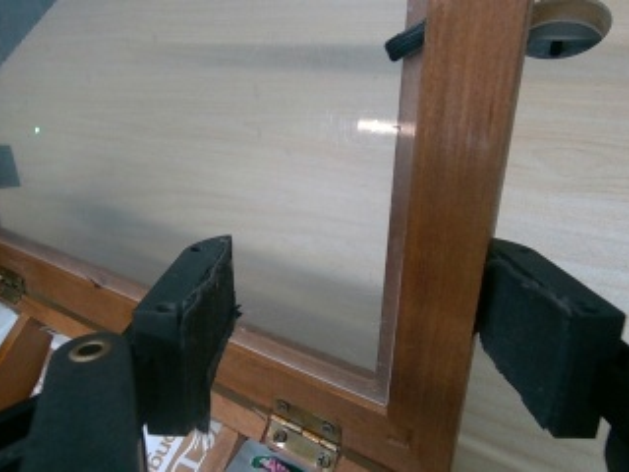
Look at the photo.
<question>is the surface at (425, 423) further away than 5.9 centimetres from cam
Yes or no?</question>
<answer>Yes.</answer>
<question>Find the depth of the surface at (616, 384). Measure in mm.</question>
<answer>64</answer>
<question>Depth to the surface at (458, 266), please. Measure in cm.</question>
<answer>8.0</answer>
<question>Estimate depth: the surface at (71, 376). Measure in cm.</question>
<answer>5.8</answer>
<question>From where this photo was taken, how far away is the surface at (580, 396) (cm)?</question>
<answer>6.8</answer>
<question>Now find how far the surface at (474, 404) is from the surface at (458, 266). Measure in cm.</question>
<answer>10.9</answer>
